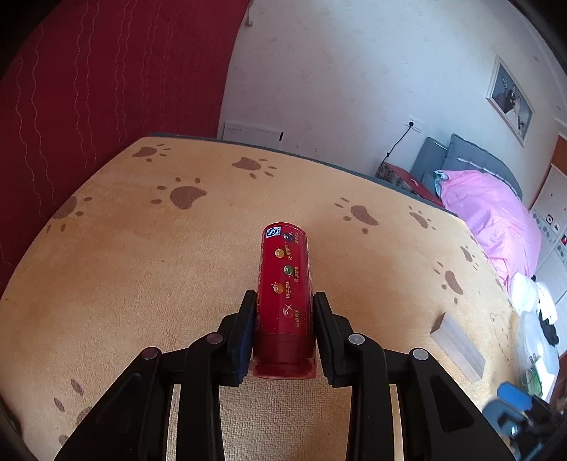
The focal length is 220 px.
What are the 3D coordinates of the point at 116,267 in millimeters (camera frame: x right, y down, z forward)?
(-133, 21, 136)

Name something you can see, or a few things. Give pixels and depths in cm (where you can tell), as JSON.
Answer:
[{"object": "red curtain", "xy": [106, 89]}, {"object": "red cylindrical candy tube", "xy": [286, 279], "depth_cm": 11.0}, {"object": "block", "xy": [456, 345], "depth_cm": 14.4}]

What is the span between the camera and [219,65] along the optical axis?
849 millimetres

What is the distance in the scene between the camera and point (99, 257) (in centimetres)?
13.4

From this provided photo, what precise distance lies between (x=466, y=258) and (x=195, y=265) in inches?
17.18

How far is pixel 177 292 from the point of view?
140mm

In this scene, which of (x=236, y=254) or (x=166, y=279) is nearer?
(x=166, y=279)

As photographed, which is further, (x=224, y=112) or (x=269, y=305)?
(x=224, y=112)

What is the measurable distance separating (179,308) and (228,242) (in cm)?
7.5

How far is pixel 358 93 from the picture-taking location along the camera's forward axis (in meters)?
1.189

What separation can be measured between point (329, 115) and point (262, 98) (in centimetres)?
46.5

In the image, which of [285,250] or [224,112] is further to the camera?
[224,112]

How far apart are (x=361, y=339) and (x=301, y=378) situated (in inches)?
1.41

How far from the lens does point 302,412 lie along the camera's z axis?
10.3 centimetres

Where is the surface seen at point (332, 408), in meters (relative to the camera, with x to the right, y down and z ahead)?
(0.032, 0.108, 0.107)

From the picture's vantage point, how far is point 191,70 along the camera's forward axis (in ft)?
1.661

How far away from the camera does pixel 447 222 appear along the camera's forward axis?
0.388 metres

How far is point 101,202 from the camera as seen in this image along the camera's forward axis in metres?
0.177
